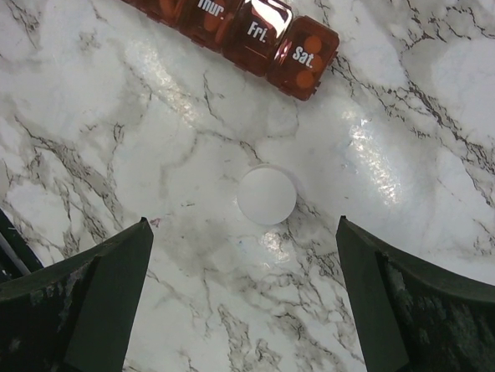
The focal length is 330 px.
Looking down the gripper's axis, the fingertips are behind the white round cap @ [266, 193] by 54 mm.
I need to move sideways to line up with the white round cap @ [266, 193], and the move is 13 mm right.
